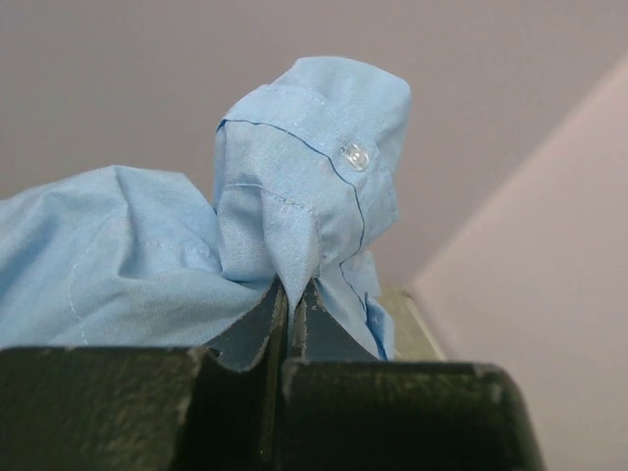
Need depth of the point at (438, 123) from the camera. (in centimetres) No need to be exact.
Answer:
58 cm.
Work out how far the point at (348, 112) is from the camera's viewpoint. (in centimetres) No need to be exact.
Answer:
16 cm.
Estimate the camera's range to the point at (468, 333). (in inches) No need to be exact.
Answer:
35 in.
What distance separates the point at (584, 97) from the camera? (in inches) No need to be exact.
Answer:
26 in.
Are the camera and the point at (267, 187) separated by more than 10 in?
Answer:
No.
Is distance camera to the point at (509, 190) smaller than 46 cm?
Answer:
No.
